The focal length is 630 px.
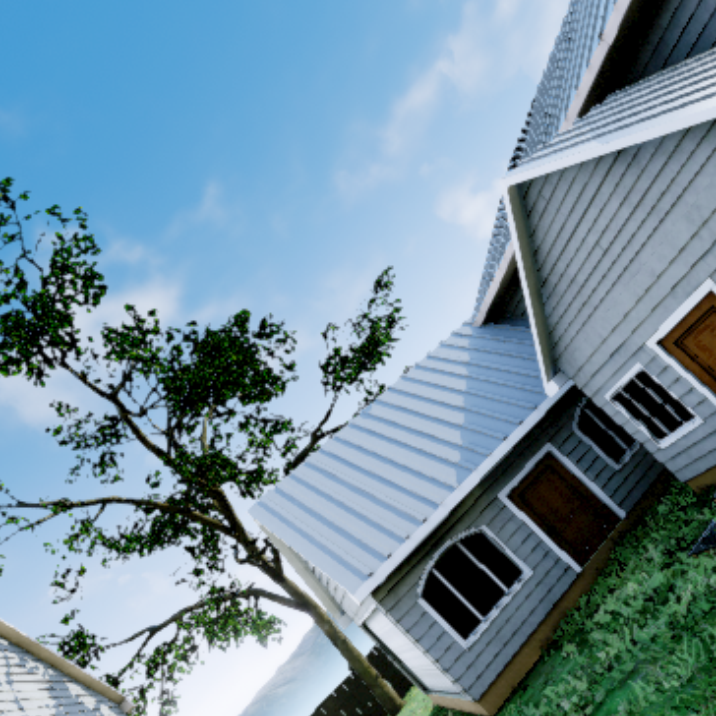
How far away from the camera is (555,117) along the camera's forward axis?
40.7 feet

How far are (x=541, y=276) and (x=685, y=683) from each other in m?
6.48

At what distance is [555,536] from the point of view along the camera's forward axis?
12091 mm

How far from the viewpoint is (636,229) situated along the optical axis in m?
8.19

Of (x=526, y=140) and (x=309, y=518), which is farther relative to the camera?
(x=526, y=140)

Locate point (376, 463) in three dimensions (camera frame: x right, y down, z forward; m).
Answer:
(0.51, 2.42, 14.04)

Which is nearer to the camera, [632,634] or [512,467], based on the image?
[632,634]

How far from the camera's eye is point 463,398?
14.5 metres

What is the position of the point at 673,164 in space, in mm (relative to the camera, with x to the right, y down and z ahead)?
(3793, -2284, 7258)

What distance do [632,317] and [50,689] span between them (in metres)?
15.7

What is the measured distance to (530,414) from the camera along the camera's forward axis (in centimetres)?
1276

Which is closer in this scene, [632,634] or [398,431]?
[632,634]

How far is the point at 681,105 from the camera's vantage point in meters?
6.93

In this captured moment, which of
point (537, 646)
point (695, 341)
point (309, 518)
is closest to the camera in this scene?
point (695, 341)

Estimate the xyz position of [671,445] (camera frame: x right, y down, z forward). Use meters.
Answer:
(5.47, 1.53, 10.11)

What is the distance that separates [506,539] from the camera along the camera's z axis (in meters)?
12.0

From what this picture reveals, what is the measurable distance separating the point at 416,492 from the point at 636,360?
5066 millimetres

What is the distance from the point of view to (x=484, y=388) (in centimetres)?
1443

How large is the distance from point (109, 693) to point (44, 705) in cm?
457

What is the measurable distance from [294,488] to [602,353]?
793 centimetres

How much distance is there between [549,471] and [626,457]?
1.81m

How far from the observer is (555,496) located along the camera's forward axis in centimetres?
1251

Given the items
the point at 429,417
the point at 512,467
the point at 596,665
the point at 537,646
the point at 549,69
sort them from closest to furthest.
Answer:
the point at 596,665 → the point at 537,646 → the point at 512,467 → the point at 429,417 → the point at 549,69
